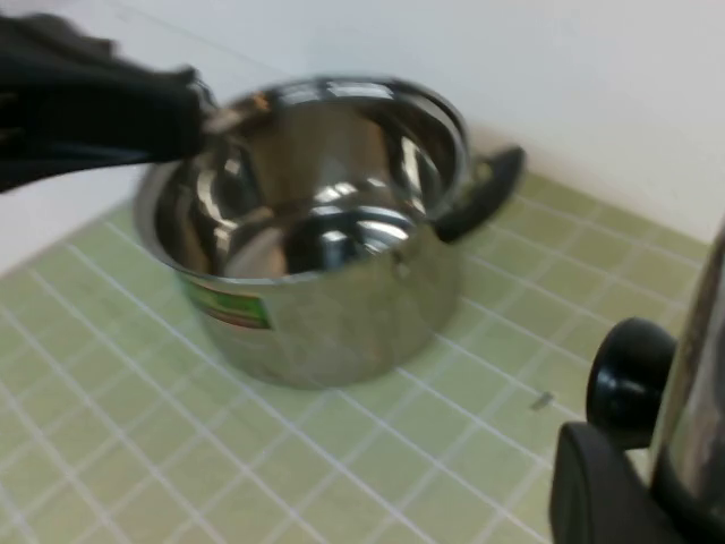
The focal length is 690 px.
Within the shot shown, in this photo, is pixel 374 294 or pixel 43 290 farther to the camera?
pixel 43 290

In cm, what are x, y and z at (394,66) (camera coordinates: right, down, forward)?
(3.2, -20.8, 64.9)

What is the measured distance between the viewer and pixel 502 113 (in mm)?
592

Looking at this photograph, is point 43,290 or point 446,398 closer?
point 446,398

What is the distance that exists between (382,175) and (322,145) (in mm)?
56

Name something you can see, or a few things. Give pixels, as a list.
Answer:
- knob [629, 367]

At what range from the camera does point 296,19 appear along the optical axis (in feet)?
2.321

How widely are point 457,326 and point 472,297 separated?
0.104 feet

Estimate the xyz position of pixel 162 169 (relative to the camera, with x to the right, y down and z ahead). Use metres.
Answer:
(-0.147, -0.088, 0.514)

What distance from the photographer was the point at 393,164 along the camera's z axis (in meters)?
0.557

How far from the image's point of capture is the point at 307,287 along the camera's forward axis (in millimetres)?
406

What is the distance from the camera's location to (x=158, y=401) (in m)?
0.501

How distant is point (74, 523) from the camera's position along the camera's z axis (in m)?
0.445

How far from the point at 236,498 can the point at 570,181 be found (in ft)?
1.217

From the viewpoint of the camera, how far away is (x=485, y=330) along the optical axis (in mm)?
500

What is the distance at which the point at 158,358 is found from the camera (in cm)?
52.9

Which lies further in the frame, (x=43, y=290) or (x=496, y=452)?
(x=43, y=290)

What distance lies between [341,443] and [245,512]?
0.074m
